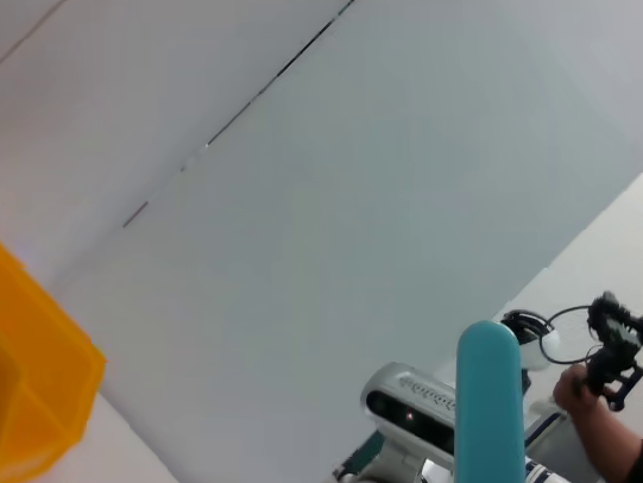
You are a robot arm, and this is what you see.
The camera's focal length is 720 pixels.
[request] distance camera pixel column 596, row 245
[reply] 96.0 inches
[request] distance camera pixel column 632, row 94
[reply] 34.4 inches
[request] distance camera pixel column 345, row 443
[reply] 34.1 inches
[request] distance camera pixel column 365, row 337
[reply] 34.5 inches
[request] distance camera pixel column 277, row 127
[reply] 36.0 inches
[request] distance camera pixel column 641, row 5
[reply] 34.8 inches
